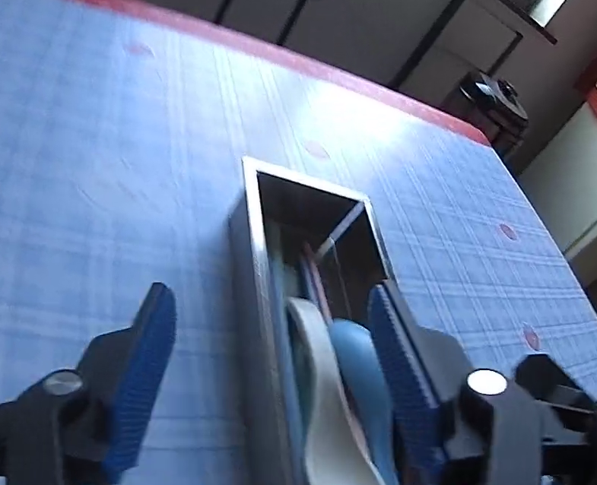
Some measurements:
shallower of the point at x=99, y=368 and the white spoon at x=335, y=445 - The point at x=99, y=368
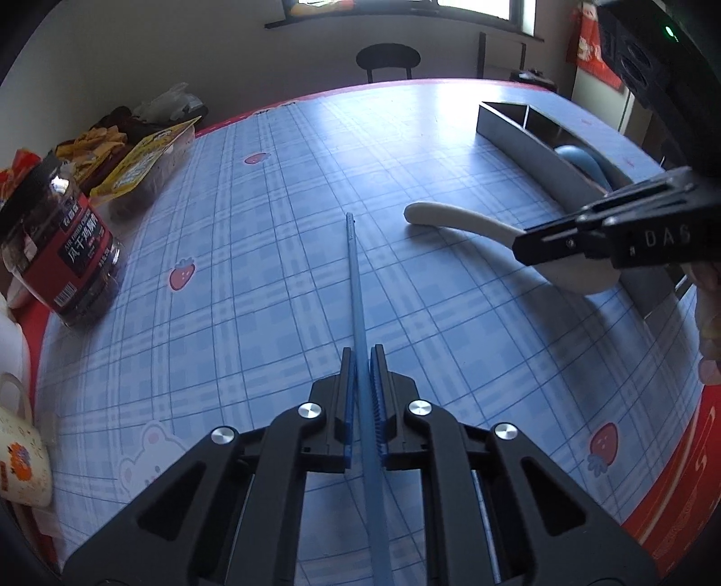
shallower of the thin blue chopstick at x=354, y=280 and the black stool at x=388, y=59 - The thin blue chopstick
